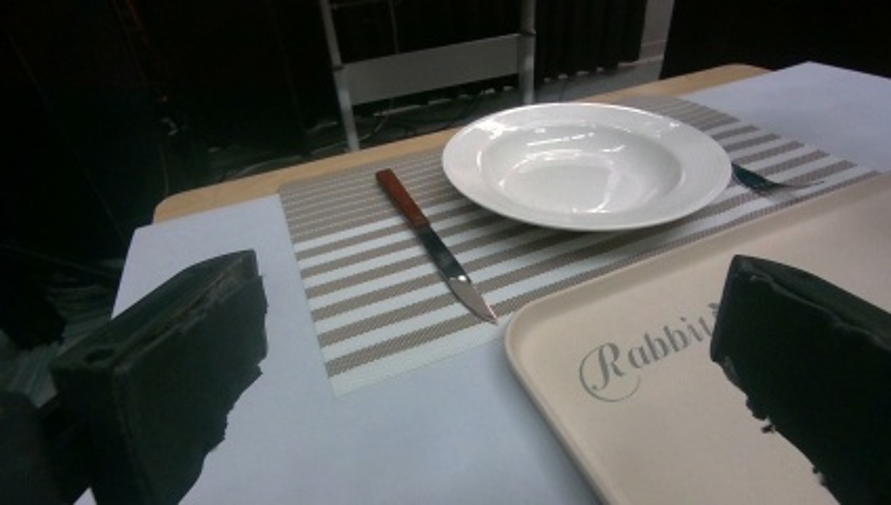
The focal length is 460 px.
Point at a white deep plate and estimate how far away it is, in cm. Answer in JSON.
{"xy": [585, 163], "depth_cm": 40.0}
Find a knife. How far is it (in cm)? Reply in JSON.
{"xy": [436, 245], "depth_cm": 32.4}
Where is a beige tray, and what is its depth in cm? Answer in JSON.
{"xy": [673, 369], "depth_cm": 22.9}
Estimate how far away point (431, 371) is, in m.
0.244
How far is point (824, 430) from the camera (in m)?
0.065
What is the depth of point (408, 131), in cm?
204.0
